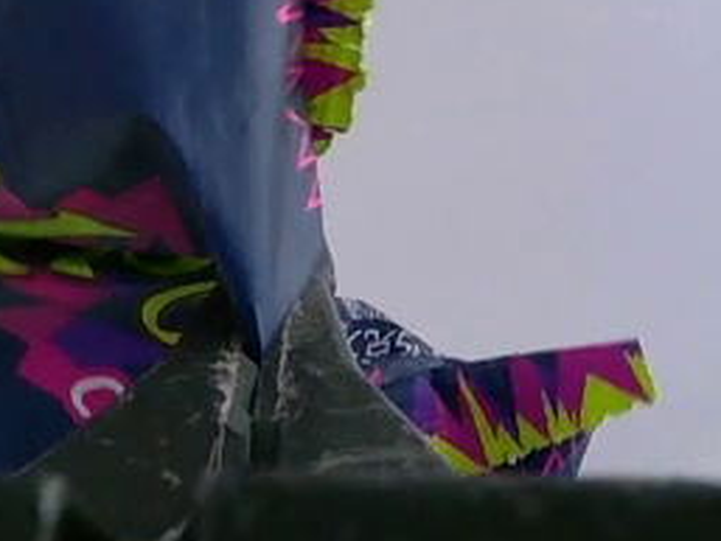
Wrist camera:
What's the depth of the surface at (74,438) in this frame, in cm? Around 8.9 cm
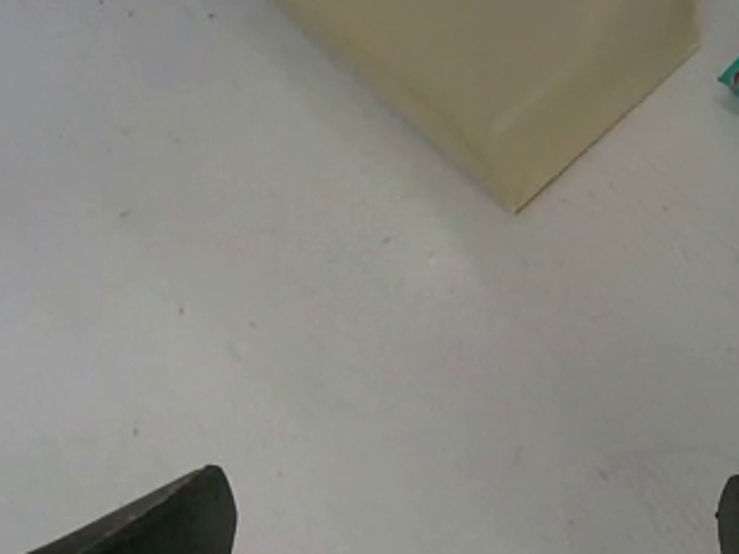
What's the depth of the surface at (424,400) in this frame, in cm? Around 36.8 cm
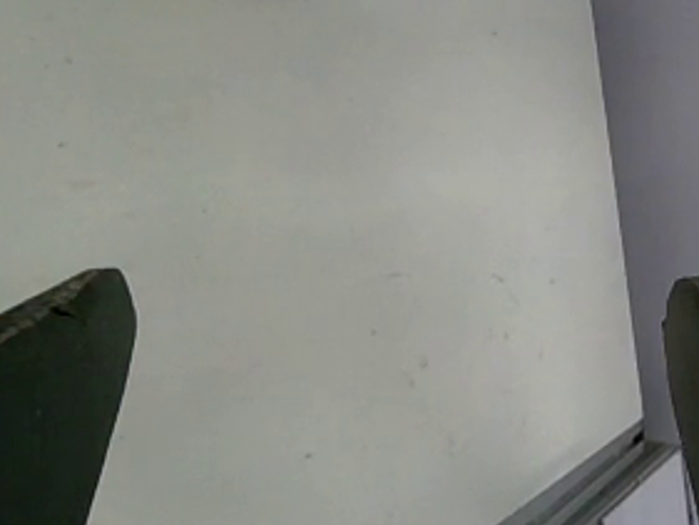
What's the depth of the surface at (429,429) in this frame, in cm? Around 52.7 cm
